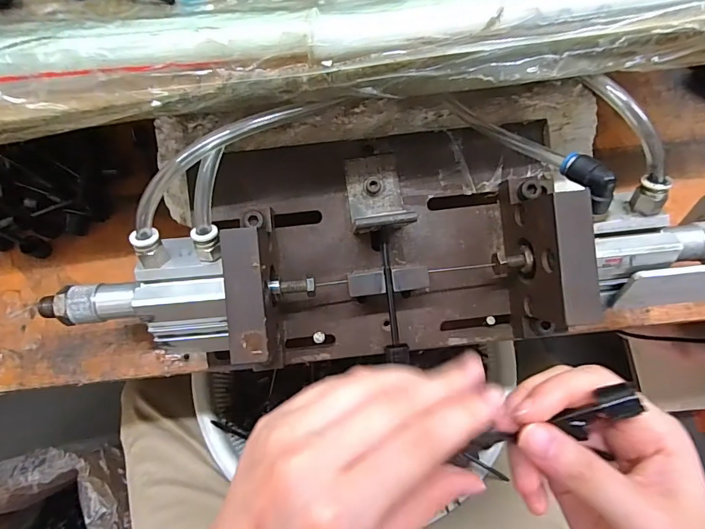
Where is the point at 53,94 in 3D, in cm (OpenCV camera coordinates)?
(-14.3, -8.1, 19.8)

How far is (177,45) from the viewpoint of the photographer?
193 millimetres

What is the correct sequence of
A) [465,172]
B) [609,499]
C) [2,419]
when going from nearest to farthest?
[609,499] < [465,172] < [2,419]

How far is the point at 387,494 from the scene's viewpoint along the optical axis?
15.1 cm

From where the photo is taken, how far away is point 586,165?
229 millimetres

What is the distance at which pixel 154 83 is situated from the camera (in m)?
0.202

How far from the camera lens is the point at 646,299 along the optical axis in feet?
0.836

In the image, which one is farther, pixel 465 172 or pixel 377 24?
pixel 465 172

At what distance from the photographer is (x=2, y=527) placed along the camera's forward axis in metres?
0.674

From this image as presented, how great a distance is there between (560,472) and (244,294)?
0.545 feet

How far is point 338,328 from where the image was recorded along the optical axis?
291 mm

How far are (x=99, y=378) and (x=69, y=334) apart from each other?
42mm

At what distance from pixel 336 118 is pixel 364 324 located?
0.481ft

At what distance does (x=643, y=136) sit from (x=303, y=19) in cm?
18.4

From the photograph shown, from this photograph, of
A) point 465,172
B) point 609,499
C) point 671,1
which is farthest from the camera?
point 465,172

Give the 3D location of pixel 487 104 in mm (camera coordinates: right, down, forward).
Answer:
(97, -115, 307)

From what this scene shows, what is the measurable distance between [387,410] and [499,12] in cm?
18.8

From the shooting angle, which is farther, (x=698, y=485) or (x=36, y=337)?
(x=36, y=337)

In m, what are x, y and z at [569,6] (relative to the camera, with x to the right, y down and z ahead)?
(0.103, -0.123, 0.205)

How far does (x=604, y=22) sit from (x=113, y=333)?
14.15 inches

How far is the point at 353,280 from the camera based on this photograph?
258 mm

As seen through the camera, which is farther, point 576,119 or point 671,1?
point 576,119

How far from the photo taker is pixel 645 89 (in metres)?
0.373
